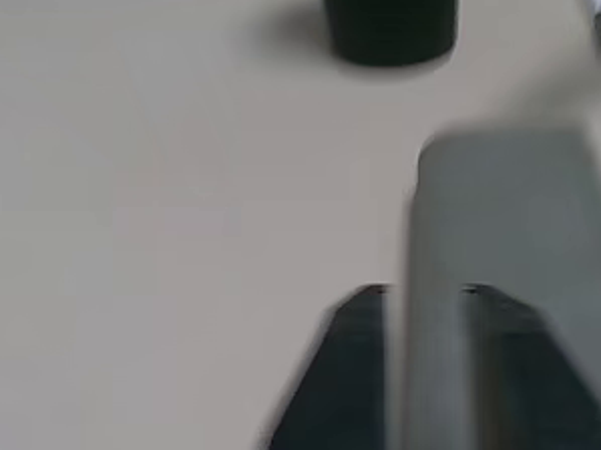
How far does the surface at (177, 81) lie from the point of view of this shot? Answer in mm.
382
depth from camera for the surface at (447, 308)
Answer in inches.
6.9
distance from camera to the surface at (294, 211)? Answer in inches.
11.0
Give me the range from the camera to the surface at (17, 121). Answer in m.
0.368
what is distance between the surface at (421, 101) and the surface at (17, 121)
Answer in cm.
18.0
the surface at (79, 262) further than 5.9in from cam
Yes.
